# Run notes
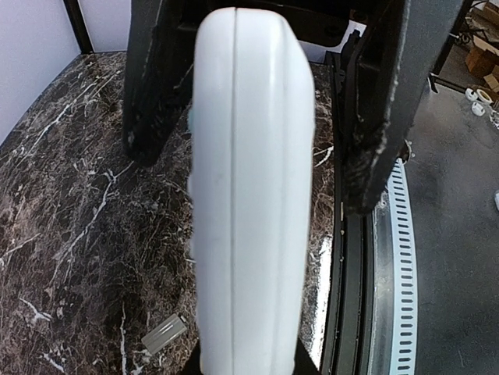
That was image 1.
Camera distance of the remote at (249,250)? 0.039m
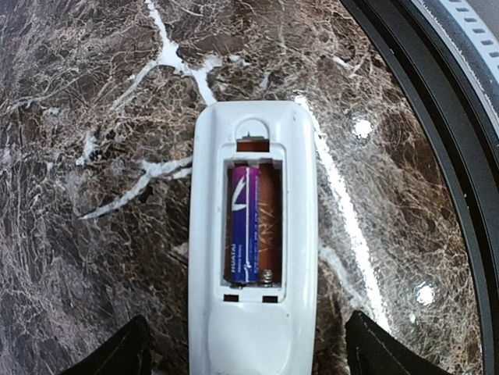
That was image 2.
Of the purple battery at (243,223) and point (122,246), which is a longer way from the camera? point (122,246)
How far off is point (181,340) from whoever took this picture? 0.105m
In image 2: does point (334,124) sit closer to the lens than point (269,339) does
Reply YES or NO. NO
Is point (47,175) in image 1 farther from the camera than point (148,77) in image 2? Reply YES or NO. YES
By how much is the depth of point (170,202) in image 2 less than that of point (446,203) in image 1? 0.237m
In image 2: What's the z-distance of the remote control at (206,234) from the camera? 0.095m
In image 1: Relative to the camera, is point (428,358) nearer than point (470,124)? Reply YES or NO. YES
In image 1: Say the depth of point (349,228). 0.339m
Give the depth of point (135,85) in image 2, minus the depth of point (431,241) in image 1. -0.188m
